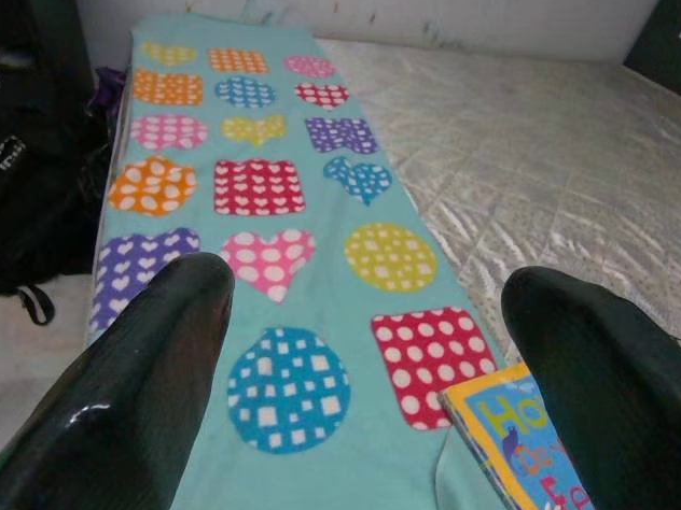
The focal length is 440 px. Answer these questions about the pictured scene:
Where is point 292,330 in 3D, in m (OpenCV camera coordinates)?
(-0.052, 0.084, 0.482)

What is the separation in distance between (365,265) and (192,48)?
746 millimetres

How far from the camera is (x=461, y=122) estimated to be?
3.267 ft

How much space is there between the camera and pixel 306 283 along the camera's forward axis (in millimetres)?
538

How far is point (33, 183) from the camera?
0.909 metres

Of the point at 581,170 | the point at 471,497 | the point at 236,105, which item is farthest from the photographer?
the point at 581,170

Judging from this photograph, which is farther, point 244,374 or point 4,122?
point 4,122

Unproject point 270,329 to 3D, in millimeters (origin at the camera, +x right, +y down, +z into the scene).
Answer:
(-75, 82, 477)

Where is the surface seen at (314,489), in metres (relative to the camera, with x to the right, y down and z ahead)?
(-0.022, 0.197, 0.367)

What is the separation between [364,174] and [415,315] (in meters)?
0.308

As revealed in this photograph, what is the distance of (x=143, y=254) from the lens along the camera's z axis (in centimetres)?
52.0

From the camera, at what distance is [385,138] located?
0.872m

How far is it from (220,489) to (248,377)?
10.4 cm

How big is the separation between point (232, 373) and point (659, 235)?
0.776 metres

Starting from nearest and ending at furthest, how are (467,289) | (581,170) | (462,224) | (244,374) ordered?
(244,374) < (467,289) < (462,224) < (581,170)

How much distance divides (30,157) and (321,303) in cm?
77.4

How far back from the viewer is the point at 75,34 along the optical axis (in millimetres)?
1038

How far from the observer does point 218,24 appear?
1.149 m

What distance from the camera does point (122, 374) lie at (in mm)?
59

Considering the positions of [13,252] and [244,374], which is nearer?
[244,374]

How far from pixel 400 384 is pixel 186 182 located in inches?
16.48

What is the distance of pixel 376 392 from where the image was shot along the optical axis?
44.5 centimetres

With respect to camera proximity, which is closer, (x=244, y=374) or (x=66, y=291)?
(x=244, y=374)
